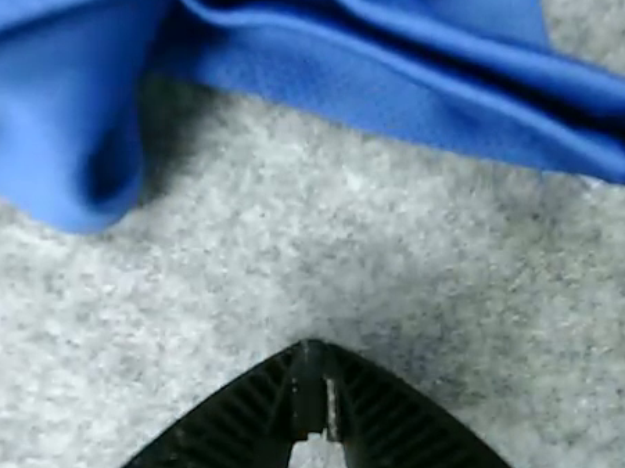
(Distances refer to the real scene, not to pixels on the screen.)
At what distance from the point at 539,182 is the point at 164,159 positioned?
7.1 cm

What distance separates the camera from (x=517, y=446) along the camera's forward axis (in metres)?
0.14

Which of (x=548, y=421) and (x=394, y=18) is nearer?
(x=394, y=18)

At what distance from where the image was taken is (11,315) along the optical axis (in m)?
0.13

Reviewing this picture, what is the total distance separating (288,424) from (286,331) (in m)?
0.02

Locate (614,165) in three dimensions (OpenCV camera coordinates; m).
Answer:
(0.047, -0.011, 0.097)

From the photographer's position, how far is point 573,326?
0.413ft

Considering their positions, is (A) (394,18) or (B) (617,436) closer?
(A) (394,18)

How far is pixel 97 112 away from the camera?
0.10 m

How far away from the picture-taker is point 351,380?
4.58 inches

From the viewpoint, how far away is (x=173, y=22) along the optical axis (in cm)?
11.1

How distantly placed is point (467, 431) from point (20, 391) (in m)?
0.09

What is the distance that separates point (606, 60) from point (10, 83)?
0.10 meters

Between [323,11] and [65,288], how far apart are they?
0.241 feet

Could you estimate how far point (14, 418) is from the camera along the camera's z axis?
139 millimetres

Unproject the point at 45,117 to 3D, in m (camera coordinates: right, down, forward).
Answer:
(-0.042, -0.018, 0.103)

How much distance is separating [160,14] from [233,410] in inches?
2.63

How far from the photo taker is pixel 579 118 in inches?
3.93

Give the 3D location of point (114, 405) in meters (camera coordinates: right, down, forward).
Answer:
(-0.042, 0.037, 0.136)

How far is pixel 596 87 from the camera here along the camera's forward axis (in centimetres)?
9.3
